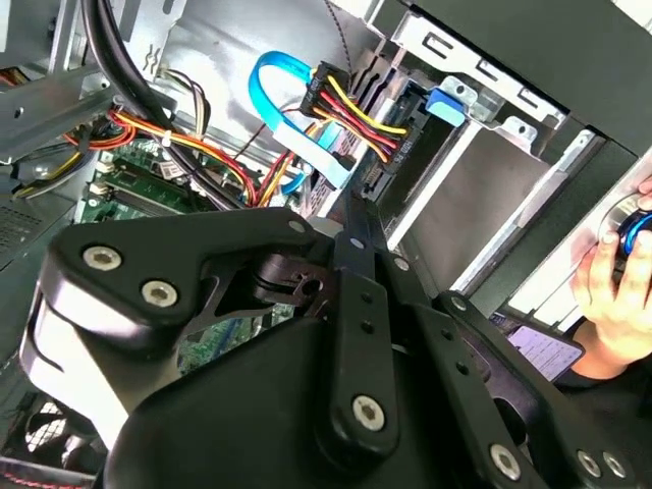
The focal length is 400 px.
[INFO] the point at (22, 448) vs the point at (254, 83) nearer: The point at (254, 83)
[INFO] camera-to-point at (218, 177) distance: 12.9 inches
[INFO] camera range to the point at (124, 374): 2.7 inches
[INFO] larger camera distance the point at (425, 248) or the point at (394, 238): The point at (425, 248)
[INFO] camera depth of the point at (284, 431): 2.5 inches
